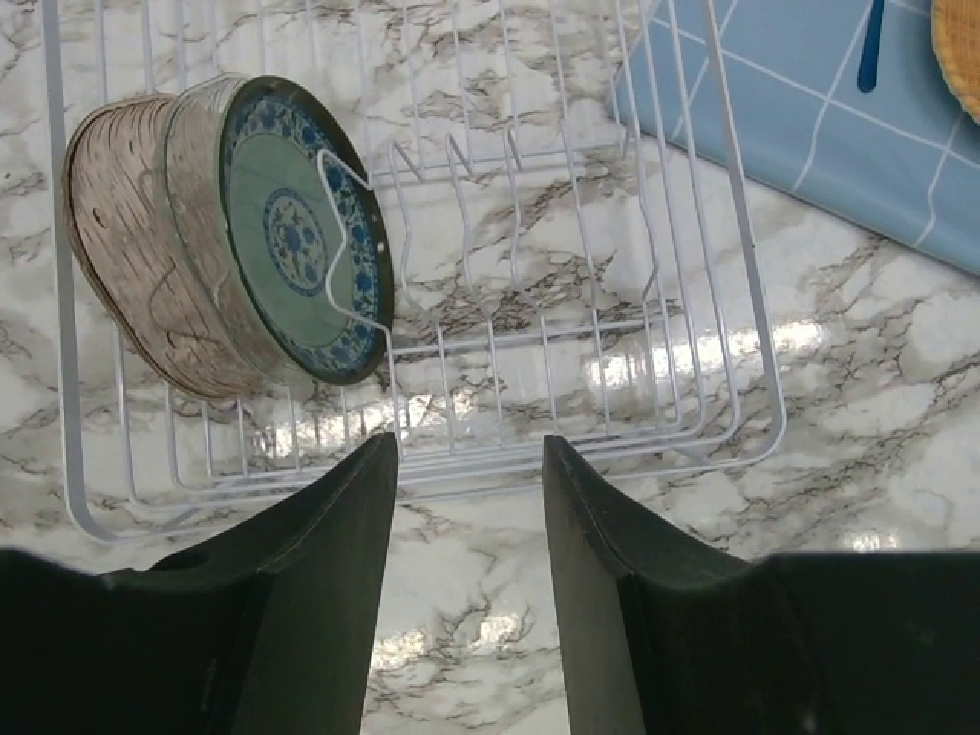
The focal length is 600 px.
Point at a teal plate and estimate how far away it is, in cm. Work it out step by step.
Position in the image: (287, 230)
Endpoints: (255, 78), (356, 382)
Span in the image = √((356 − 255)² + (382 − 78)²) = 320 px
Actual span ≈ 14.8 cm
Depth = focal length × actual span / span in the image = 600 × 14.8 / 320 = 27.8 cm
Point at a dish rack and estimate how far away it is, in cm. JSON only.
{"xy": [576, 268], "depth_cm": 37.7}
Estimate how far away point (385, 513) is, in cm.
12.8
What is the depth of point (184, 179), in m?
0.231
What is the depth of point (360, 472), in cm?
11.4
